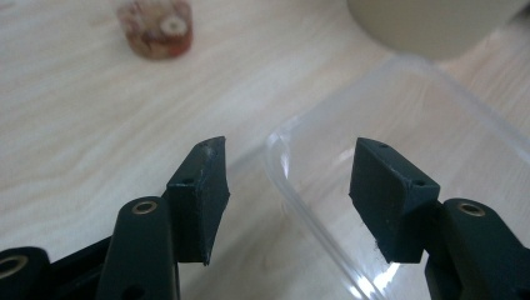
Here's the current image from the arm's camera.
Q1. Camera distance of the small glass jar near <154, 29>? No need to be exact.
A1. 19 centimetres

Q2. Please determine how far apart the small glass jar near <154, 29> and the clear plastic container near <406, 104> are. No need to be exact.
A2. 20 centimetres

